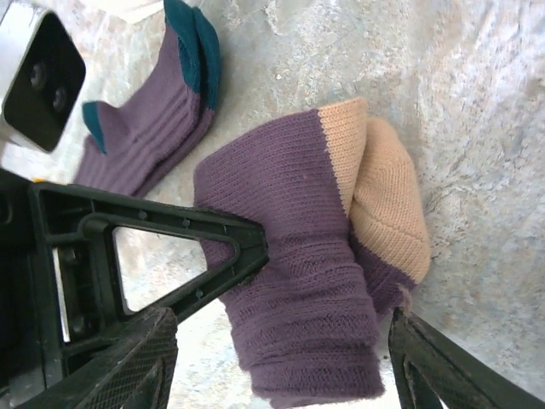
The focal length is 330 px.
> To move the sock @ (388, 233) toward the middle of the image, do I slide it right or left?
left
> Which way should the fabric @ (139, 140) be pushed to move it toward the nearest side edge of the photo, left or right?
left
